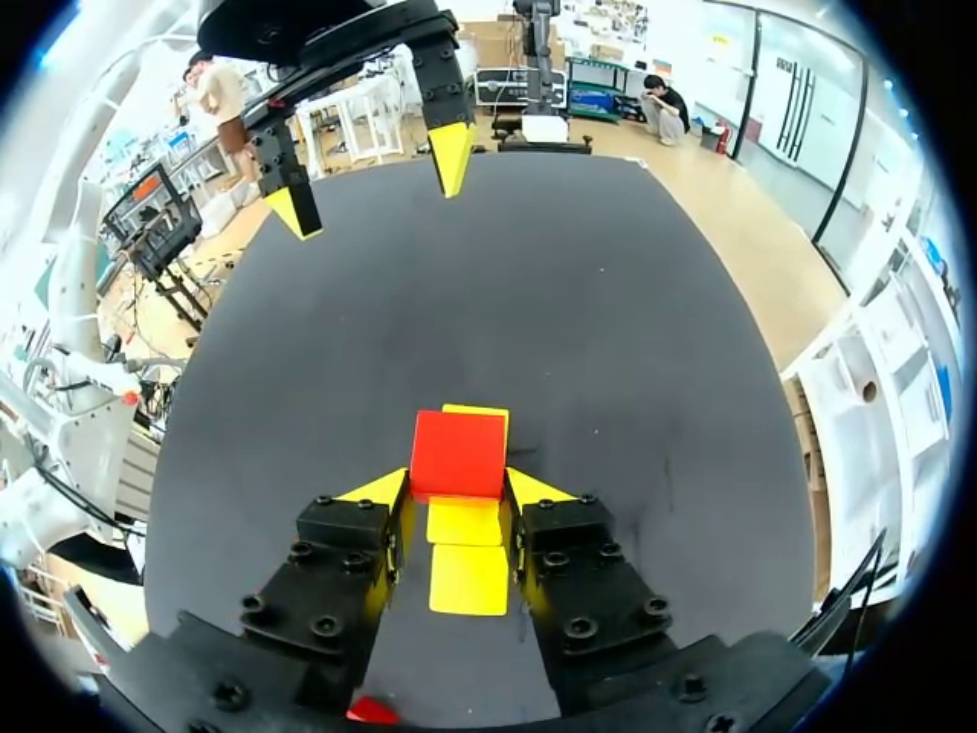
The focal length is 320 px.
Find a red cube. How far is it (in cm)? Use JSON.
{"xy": [460, 449], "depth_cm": 10.5}
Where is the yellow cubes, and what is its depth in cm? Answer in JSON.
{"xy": [469, 578], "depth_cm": 10.4}
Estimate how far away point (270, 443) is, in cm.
23.3
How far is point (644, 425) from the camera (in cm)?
21.9
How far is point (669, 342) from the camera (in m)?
0.26
